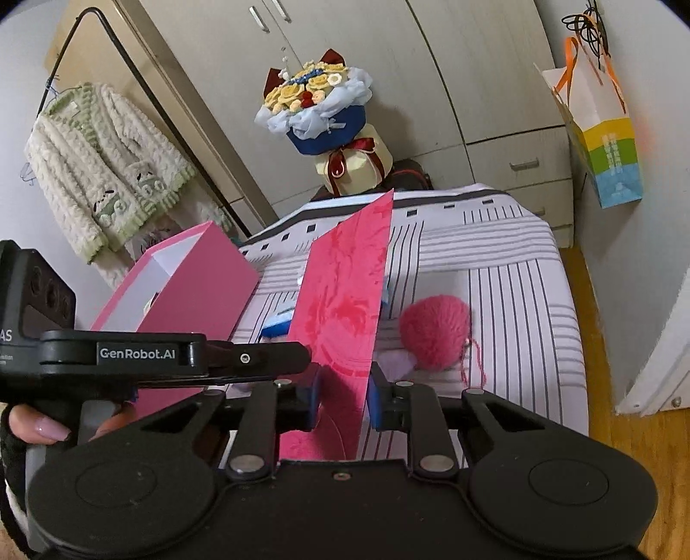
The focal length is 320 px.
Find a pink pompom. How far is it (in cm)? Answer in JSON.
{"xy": [434, 325], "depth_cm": 23.6}
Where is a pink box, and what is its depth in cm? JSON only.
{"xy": [205, 282], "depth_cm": 36.3}
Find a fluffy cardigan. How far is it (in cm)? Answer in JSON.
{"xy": [108, 172], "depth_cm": 84.8}
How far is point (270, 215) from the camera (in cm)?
137.2
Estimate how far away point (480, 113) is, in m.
0.749
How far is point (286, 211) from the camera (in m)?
1.142
